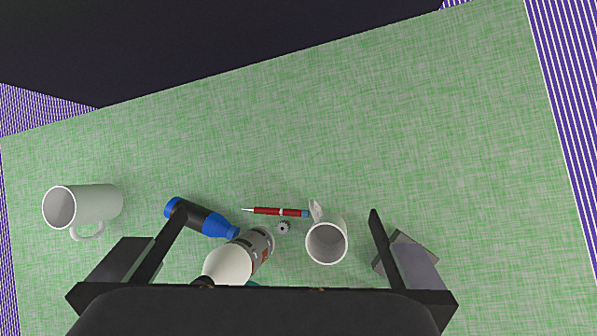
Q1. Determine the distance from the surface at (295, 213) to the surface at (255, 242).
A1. 9.6 centimetres.

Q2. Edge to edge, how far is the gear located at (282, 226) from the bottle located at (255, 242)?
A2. 1.9 centimetres.

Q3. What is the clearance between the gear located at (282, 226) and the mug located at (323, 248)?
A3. 4.4 centimetres.

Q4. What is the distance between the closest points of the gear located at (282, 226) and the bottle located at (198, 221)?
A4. 7.7 centimetres.

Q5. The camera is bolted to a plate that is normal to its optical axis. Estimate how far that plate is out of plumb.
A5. 79 deg.

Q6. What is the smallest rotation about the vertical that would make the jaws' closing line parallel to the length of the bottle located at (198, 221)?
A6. 18 deg.

